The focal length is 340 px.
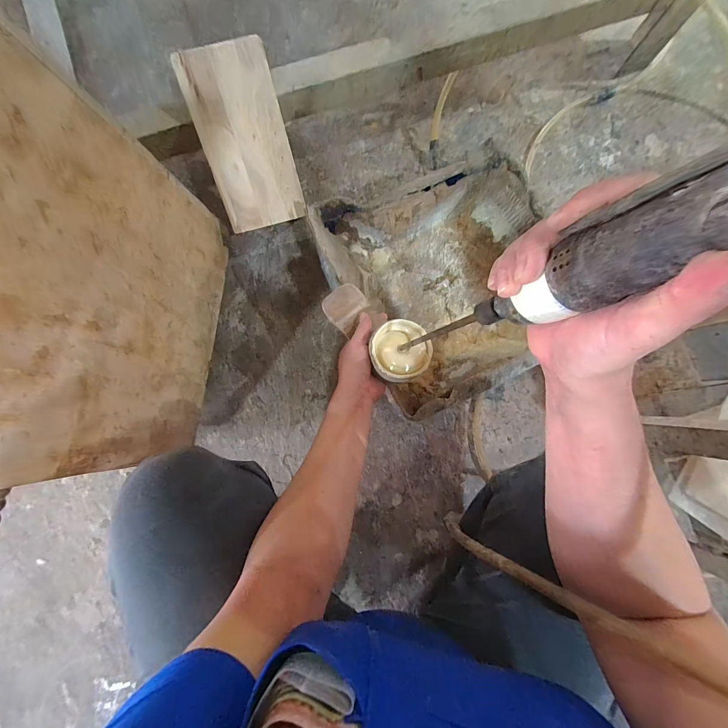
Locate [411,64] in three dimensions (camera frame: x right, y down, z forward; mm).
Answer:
(75, -474, 540)

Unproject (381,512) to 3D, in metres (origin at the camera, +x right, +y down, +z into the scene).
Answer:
(0.031, 0.274, 0.628)

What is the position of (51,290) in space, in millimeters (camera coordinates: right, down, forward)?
(-286, -68, 313)

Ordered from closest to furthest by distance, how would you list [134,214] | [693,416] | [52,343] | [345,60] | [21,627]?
1. [52,343]
2. [134,214]
3. [693,416]
4. [345,60]
5. [21,627]

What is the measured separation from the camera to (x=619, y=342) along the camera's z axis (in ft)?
0.529

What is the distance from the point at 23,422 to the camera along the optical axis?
0.301 meters

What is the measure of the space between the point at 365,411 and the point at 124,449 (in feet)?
0.989

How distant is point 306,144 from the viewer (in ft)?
2.291

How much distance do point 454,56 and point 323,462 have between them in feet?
2.139

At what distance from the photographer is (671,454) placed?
473mm

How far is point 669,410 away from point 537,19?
702 mm

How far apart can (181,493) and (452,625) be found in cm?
32.0

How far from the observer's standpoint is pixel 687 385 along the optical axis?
647 millimetres

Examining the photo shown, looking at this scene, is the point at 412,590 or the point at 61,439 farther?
the point at 412,590

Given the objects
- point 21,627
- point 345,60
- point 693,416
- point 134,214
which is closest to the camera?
point 134,214

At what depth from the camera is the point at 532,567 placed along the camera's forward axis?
340 millimetres

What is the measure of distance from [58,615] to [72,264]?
0.657m

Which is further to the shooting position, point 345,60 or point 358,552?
point 358,552

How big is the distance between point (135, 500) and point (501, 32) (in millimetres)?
792

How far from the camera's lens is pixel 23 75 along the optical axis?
271mm

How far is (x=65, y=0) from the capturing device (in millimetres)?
724

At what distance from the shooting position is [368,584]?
0.614 meters

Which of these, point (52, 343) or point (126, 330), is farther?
point (126, 330)
